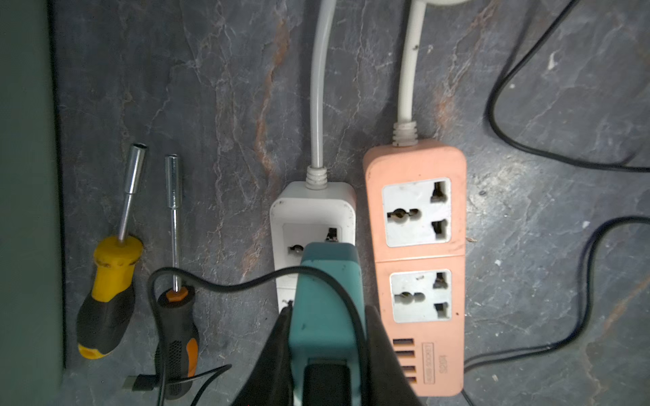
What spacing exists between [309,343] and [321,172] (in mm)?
86

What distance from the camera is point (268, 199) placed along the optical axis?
0.519 ft

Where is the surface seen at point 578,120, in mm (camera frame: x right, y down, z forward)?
(137, -39, 124)

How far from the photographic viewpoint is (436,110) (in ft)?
0.426

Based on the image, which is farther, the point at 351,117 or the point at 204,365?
the point at 204,365

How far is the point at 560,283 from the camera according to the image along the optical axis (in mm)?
152

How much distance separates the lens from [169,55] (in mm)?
138

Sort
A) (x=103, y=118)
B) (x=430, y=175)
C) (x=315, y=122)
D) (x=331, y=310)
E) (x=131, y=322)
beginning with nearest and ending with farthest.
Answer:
(x=331, y=310)
(x=430, y=175)
(x=315, y=122)
(x=103, y=118)
(x=131, y=322)

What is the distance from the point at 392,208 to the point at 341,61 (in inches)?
3.24

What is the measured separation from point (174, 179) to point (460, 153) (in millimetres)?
174

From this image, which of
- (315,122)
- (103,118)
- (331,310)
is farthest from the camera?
(103,118)

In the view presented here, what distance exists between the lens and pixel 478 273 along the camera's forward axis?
157mm

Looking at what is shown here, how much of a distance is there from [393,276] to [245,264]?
0.112 m

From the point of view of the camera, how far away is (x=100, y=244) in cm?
16.3

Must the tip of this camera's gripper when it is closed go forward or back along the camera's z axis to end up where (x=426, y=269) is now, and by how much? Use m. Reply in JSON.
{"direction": "forward", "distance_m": 0.031}

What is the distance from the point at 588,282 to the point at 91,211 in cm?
35.8

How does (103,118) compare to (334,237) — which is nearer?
(334,237)

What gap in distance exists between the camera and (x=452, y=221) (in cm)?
11.7

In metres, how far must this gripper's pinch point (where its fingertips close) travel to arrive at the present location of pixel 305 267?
0.024

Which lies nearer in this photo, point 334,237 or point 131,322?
point 334,237

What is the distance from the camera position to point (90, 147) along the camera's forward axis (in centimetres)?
16.1

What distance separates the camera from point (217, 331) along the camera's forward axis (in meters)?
0.201

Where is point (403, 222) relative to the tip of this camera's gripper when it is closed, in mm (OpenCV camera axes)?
(40, -38, 25)

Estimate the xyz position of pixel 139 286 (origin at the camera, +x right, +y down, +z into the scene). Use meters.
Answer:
(-0.163, 0.072, 0.195)

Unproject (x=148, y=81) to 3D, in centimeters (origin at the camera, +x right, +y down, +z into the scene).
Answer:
(-11.4, -6.9, 14.4)

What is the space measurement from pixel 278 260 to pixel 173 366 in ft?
0.444

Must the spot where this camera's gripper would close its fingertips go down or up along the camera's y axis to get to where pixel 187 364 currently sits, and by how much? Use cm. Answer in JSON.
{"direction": "down", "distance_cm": 7.7}
